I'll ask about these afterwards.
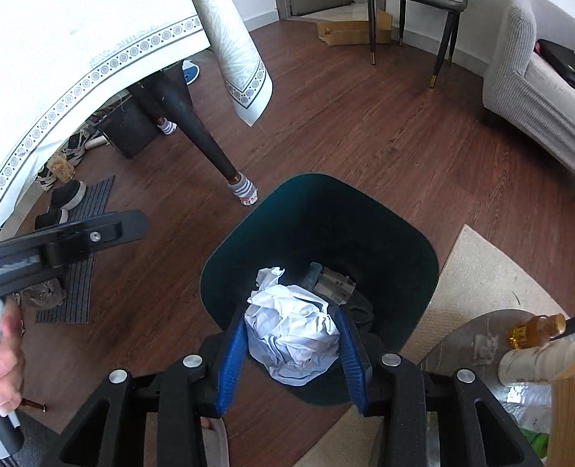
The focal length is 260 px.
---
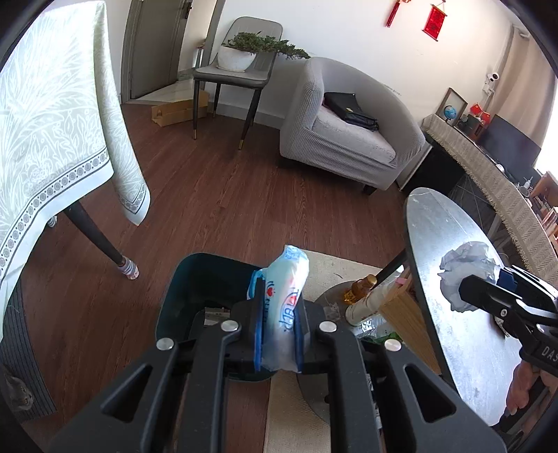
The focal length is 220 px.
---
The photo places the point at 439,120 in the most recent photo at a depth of 111.7 cm.
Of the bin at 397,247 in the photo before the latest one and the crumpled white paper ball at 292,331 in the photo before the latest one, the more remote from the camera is the bin.
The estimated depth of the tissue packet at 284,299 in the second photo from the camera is 8.9 cm.
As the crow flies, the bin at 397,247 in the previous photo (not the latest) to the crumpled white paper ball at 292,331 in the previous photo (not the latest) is 25.9 cm.
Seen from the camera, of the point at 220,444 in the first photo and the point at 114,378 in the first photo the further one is the point at 220,444 in the first photo.
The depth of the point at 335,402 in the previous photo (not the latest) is 20.0 cm.
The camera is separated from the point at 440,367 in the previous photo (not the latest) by 30.9 cm.
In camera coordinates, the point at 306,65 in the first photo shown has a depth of 100.0 cm.
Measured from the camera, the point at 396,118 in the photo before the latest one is 76.0 cm away.
